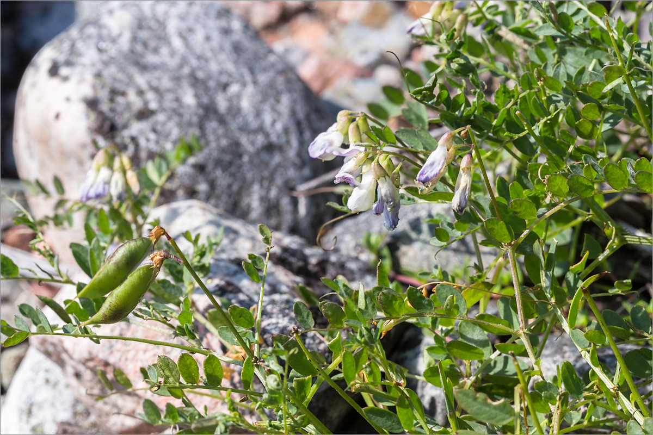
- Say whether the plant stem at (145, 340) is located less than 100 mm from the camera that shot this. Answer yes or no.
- no
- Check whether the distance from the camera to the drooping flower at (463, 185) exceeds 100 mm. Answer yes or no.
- yes
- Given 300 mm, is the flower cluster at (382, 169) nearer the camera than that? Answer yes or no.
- yes
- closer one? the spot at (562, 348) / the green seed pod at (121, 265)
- the green seed pod at (121, 265)
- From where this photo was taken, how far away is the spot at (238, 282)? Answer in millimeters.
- approximately 319 mm
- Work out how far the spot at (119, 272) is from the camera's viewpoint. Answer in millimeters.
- approximately 219 mm
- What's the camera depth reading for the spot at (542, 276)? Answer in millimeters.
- approximately 242 mm
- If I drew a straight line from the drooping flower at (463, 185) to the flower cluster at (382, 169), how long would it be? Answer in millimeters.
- approximately 21 mm
